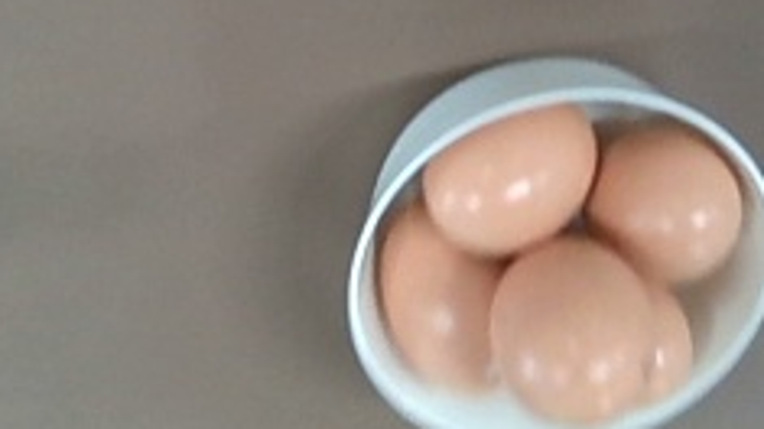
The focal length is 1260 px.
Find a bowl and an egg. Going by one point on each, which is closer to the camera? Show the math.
Bowl: at (729, 307), depth ≈ 35.2 cm
Egg: at (505, 186), depth ≈ 31.8 cm
Compare the depths: 31.8 < 35.2
Answer: egg
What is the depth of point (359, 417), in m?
0.408
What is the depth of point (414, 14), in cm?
34.8
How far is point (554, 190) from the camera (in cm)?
32.1
